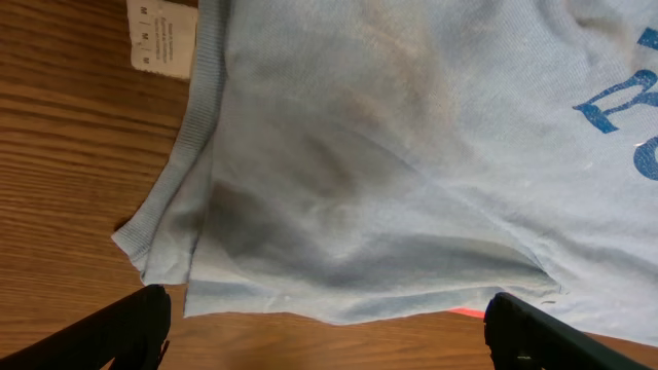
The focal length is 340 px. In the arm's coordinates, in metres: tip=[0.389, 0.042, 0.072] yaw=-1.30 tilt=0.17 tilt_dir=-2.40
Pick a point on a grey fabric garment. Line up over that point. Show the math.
Grey fabric garment: pixel (416, 178)
Going straight down, the gripper lands at: (316, 160)
Offset right in the image ~ 0.052 m
Offset up in the image ~ -0.012 m
Image right, in the arm's axes = (cos(yaw), sin(yaw)) = (cos(-1.30), sin(-1.30)) = (0.267, -0.964)
Image up, in the arm's axes = (-sin(yaw), cos(yaw)) = (0.964, 0.267)
Move = offset right * image right + offset up * image up = 0.052 * (0.267, -0.964) + (-0.012) * (0.964, 0.267) = (0.002, -0.053) m
New position = tip + move = (0.389, 0.042) + (0.002, -0.053) = (0.391, -0.011) m
Length of the move = sqrt(0.002**2 + (-0.053)**2) = 0.053 m
Lined up to begin with (within 0.02 m)? 0.053 >= 0.02, so no
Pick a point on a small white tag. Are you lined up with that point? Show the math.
Small white tag: pixel (160, 20)
Going straight down, the gripper lands at: (316, 160)
Offset right in the image ~ -0.057 m
Offset up in the image ~ 0.061 m
Image right, in the arm's axes = (cos(yaw), sin(yaw)) = (cos(-1.30), sin(-1.30)) = (0.267, -0.964)
Image up, in the arm's axes = (-sin(yaw), cos(yaw)) = (0.964, 0.267)
Move = offset right * image right + offset up * image up = -0.057 * (0.267, -0.964) + 0.061 * (0.964, 0.267) = (0.044, 0.071) m
New position = tip + move = (0.389, 0.042) + (0.044, 0.071) = (0.433, 0.113) m
Length of the move = sqrt(0.044**2 + 0.071**2) = 0.084 m
Lined up (within 0.02 m)? 0.084 >= 0.02, so no
